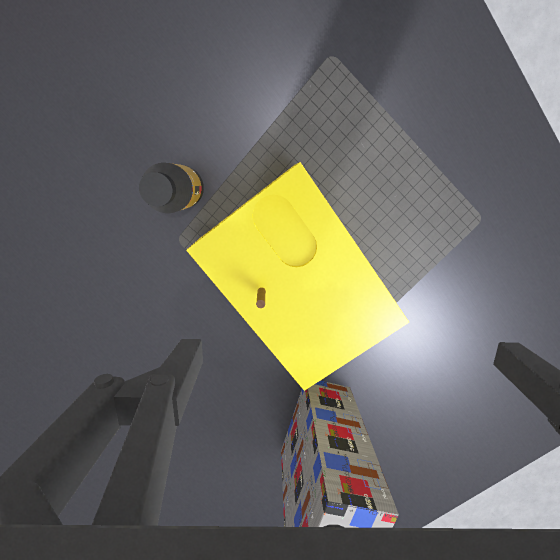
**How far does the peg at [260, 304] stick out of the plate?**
Approx. 4 cm.

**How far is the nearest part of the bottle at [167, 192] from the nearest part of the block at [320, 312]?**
Approx. 3 cm.

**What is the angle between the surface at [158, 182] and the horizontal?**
Approx. 0 degrees.

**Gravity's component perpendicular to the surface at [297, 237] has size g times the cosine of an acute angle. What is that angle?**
Approx. 0 degrees.

